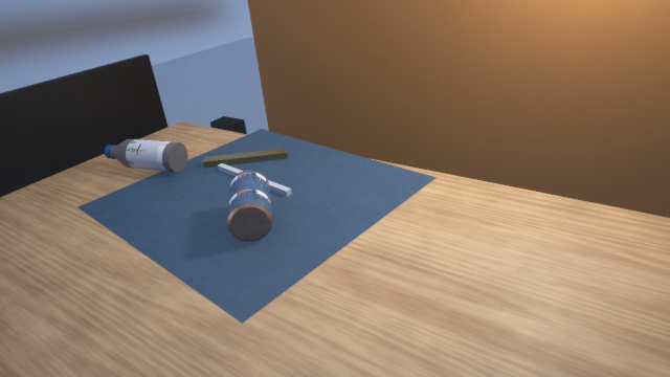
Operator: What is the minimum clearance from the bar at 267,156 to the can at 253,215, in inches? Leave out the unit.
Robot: 7
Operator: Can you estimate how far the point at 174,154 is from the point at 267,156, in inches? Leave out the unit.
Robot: 7
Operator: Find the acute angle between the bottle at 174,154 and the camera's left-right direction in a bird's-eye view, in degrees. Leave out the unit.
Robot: 20
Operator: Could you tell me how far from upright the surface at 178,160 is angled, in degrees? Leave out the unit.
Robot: 0
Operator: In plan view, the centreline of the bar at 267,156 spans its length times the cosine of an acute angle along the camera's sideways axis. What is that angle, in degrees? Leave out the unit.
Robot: 5
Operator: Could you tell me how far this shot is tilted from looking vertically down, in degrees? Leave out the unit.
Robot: 62
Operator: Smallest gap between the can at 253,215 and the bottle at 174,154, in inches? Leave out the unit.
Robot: 8
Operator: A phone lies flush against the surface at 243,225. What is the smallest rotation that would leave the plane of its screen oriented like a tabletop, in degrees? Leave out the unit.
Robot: 90
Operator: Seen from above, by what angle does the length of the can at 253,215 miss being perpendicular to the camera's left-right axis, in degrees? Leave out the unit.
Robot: 7
